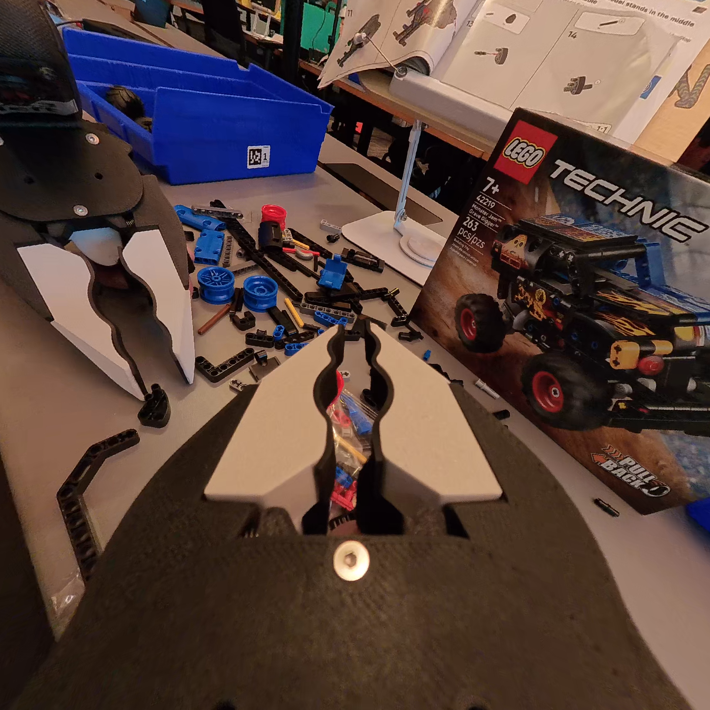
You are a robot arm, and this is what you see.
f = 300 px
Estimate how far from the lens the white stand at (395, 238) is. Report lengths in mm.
Around 455 mm.

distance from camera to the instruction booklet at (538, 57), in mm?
289 mm.

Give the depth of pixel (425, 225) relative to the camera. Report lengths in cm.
Its depth is about 52.5 cm.

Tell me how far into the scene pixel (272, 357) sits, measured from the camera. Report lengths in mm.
Maybe 250 mm.

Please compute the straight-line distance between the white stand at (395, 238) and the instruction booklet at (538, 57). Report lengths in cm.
Roughly 23.0 cm.

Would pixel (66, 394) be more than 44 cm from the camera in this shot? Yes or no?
No.

